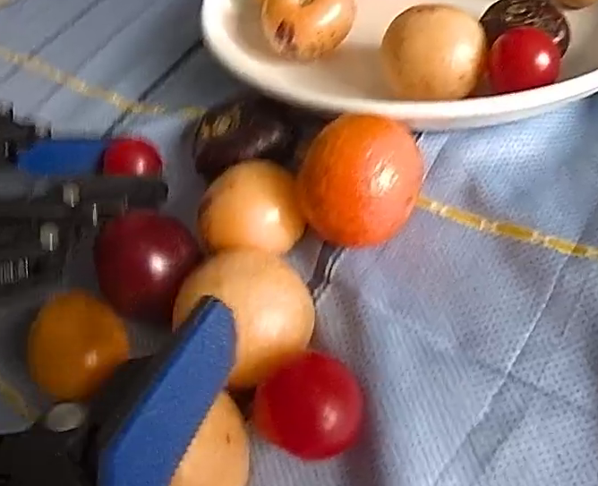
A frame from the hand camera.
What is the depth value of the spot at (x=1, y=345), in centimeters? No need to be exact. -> 22
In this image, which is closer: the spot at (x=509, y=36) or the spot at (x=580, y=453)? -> spot at (x=580, y=453)
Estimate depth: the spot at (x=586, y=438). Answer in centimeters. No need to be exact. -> 14
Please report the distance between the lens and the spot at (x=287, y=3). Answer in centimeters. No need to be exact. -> 24
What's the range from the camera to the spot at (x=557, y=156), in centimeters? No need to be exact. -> 20
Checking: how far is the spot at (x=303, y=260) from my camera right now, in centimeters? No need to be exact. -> 20
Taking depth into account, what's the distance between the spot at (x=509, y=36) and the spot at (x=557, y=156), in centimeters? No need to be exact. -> 5
